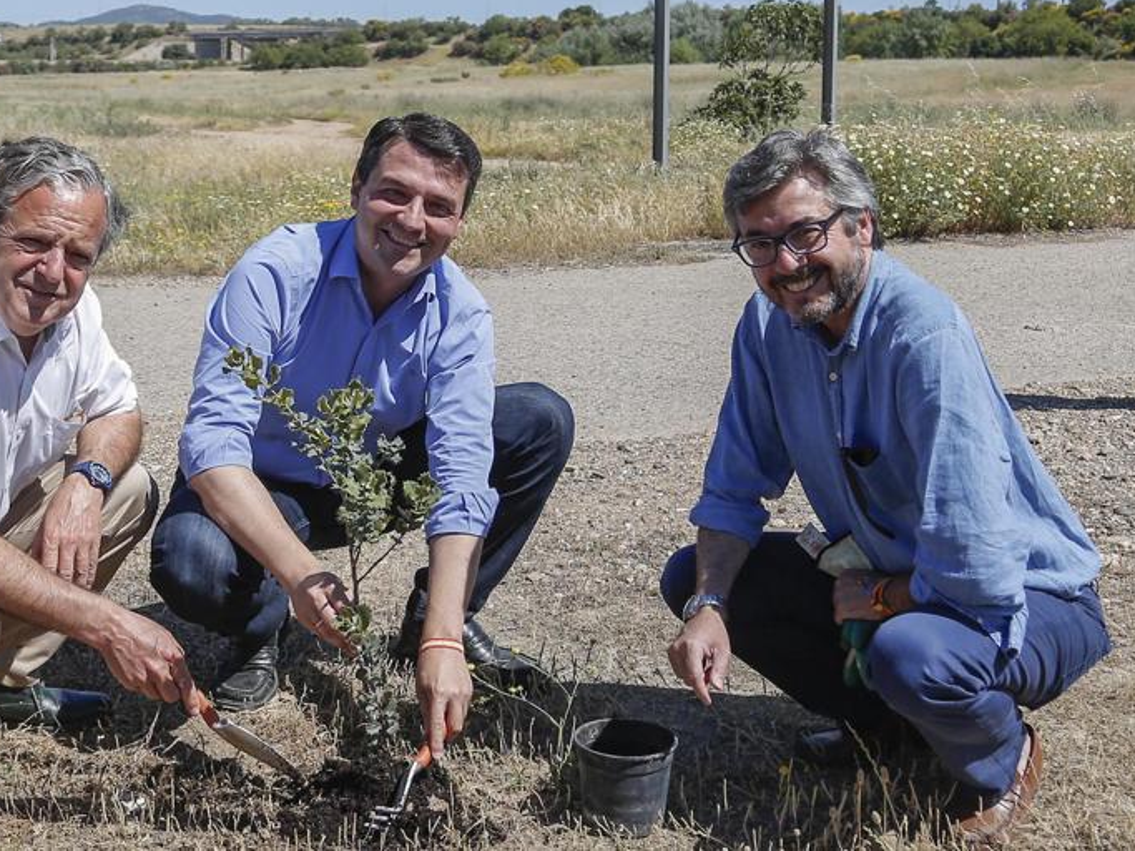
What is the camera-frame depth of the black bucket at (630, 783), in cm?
331.4
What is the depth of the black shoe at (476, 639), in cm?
402.3
